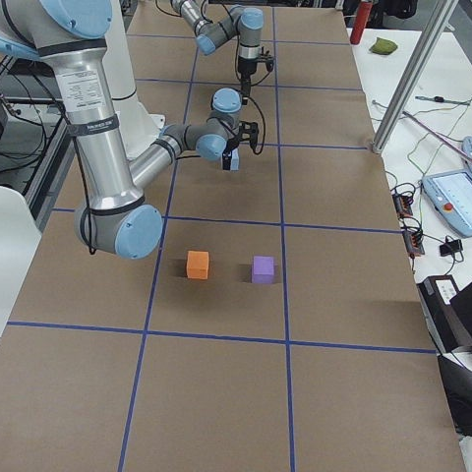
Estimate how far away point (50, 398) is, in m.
0.920
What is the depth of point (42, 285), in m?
1.096
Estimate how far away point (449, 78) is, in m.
1.910
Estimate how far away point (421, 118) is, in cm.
171.7
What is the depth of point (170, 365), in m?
0.966
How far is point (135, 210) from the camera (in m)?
0.726
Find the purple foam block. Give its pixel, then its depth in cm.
(264, 265), 107.1 cm
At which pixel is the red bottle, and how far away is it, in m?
(363, 14), 1.970 m
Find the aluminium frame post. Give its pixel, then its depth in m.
(436, 28), 1.039 m
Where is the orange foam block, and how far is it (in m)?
(198, 263), 1.071 m
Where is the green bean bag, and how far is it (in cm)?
(382, 46), 203.7 cm
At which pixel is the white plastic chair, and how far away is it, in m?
(0, 224), 1.535 m
